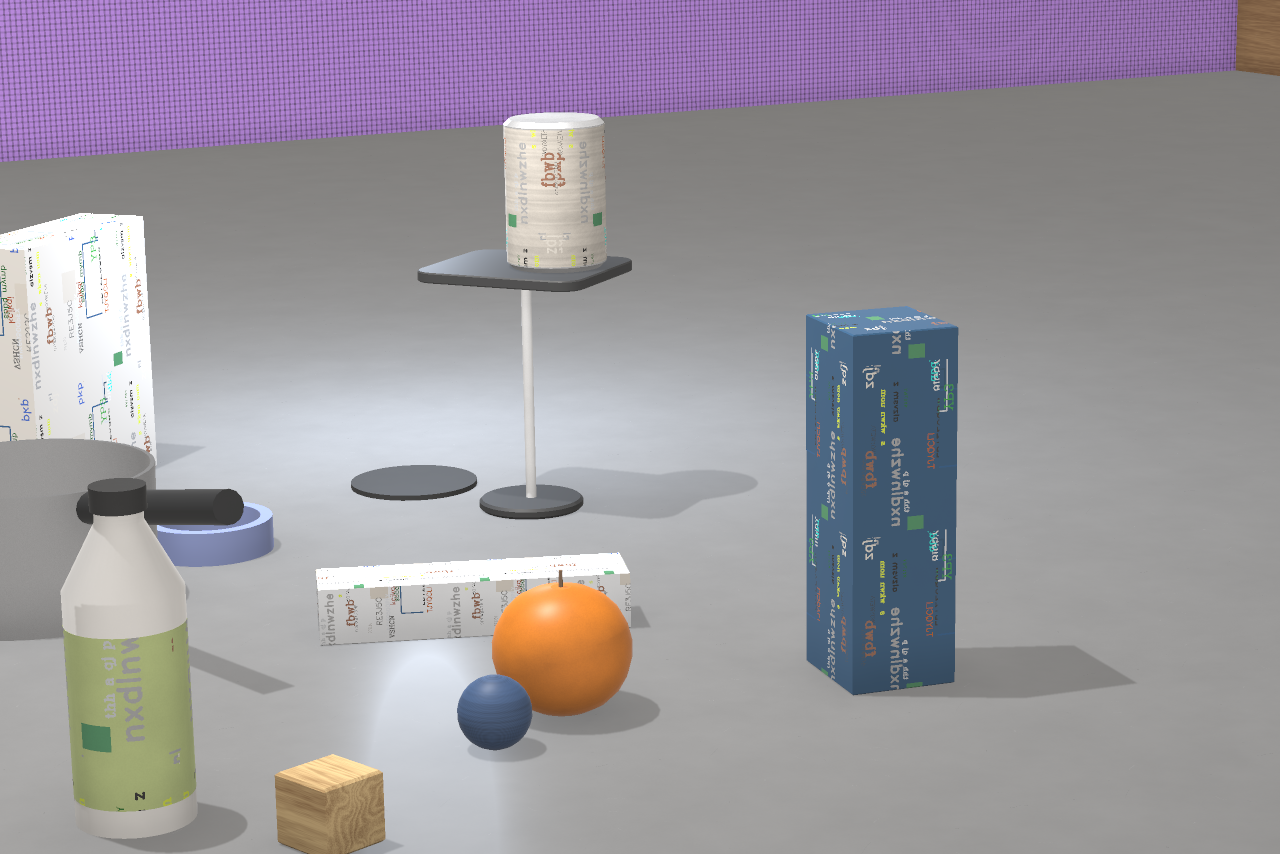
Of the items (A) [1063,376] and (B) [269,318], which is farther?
(B) [269,318]

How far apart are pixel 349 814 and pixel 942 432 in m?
0.442

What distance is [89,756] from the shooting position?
1445mm

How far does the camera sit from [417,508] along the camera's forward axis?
210.6 cm

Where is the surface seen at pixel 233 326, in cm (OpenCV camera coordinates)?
(-41.6, -10.3, 283.4)

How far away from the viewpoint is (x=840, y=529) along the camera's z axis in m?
1.652

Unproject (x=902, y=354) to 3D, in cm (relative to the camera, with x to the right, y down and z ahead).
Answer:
(15.4, -4.2, 162.1)

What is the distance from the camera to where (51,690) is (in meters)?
1.692

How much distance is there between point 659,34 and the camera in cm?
458.8

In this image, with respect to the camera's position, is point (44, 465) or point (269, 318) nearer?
point (44, 465)

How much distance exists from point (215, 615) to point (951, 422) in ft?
1.717

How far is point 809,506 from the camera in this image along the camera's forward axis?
1.697 m

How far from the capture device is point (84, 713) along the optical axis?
1440 mm

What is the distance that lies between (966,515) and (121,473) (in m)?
0.620

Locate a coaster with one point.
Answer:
[414,482]

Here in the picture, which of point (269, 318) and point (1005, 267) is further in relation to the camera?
point (1005, 267)

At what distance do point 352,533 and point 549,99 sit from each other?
255.9 centimetres

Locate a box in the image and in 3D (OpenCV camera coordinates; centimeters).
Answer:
(448,595), at (-12.3, 10.8, 177.5)

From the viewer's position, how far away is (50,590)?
178.9 centimetres
